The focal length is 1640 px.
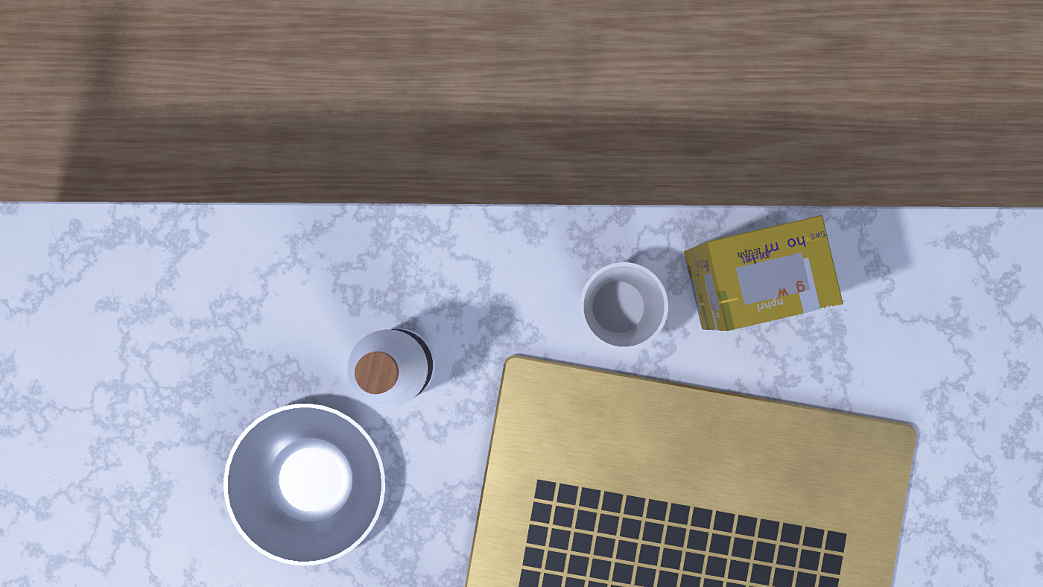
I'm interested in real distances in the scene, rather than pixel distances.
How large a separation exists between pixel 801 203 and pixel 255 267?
103.4 cm

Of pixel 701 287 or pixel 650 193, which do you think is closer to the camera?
pixel 701 287

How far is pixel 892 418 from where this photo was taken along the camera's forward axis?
1383 millimetres

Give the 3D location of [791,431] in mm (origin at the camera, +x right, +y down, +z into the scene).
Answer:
(226, 116, 1371)

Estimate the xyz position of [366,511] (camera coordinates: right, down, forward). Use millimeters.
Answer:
(-128, 181, 1356)

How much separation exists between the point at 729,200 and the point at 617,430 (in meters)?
0.904

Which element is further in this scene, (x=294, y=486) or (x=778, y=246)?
(x=294, y=486)

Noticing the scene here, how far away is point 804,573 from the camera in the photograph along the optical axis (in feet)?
4.488

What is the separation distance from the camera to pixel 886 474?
1.370m

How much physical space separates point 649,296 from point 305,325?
0.292 metres

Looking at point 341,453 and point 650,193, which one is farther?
point 650,193

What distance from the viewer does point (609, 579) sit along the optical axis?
1369 millimetres

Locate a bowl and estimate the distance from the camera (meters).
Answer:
(304, 484), 1.378 meters

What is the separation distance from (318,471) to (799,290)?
441mm

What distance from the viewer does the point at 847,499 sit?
1370 millimetres

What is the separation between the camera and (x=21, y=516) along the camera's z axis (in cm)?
138.1

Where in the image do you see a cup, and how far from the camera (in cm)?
[623,306], 138.0 cm

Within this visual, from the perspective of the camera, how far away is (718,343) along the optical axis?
54.49 inches

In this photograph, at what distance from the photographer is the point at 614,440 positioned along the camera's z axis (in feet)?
4.497
